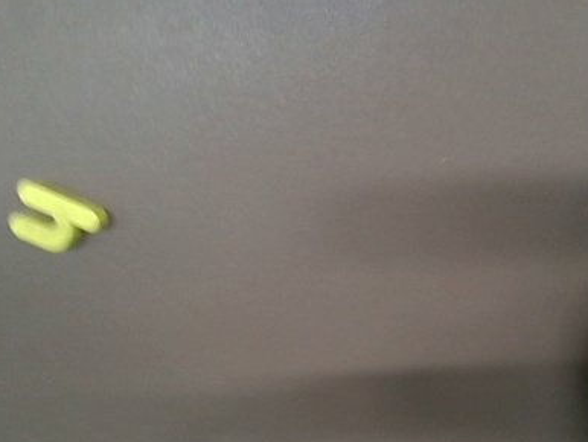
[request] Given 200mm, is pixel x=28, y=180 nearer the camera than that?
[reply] No.
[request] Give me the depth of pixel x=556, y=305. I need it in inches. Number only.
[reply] 8.7
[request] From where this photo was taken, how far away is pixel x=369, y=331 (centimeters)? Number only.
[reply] 23.9
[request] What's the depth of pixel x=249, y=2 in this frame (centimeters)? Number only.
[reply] 22.6
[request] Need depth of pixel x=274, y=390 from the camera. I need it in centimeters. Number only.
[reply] 25.2
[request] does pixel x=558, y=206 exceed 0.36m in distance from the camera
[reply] No.
